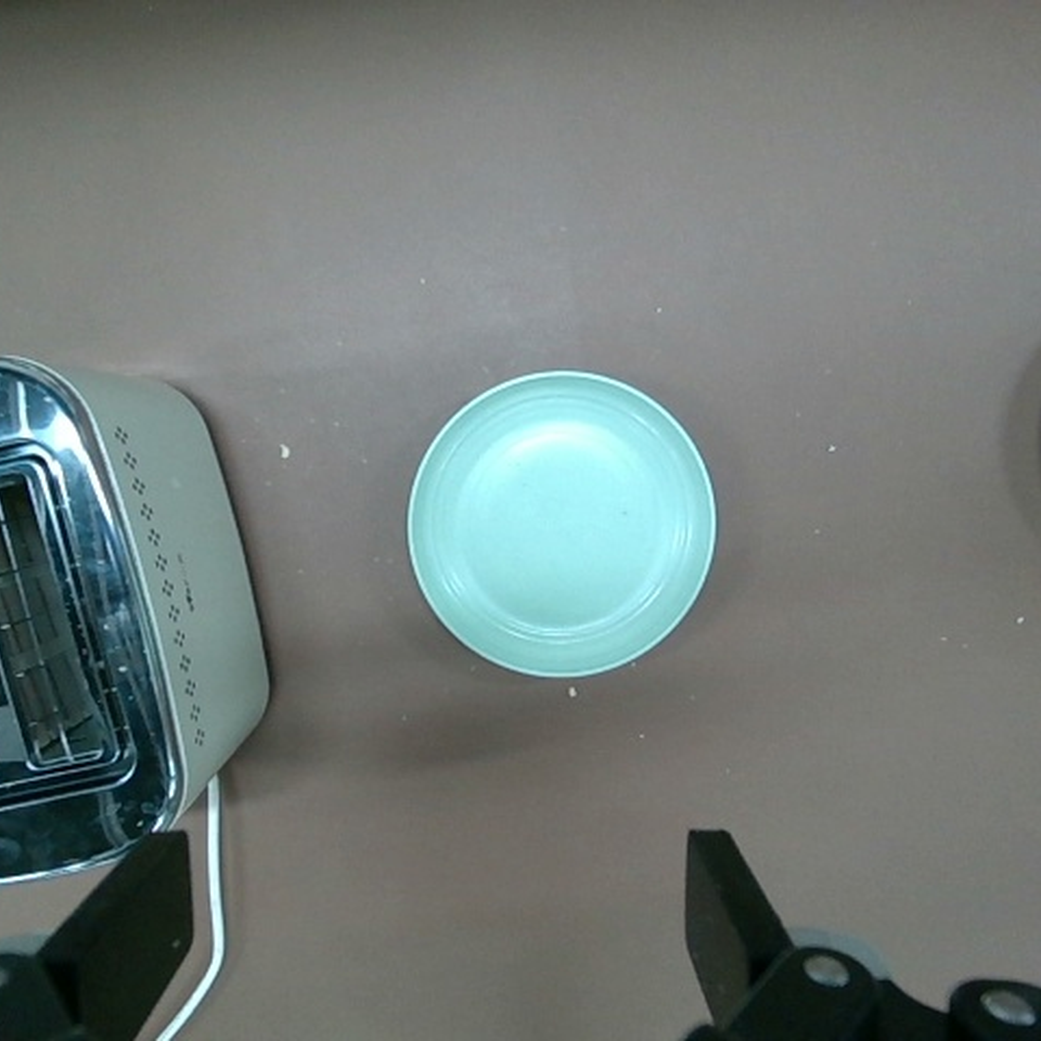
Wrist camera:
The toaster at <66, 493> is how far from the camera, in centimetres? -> 38.0 centimetres
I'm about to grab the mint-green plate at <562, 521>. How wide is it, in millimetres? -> 198 millimetres
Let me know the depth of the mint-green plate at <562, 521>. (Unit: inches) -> 22.0 inches
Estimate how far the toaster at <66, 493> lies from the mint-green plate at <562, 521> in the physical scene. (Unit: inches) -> 11.8 inches
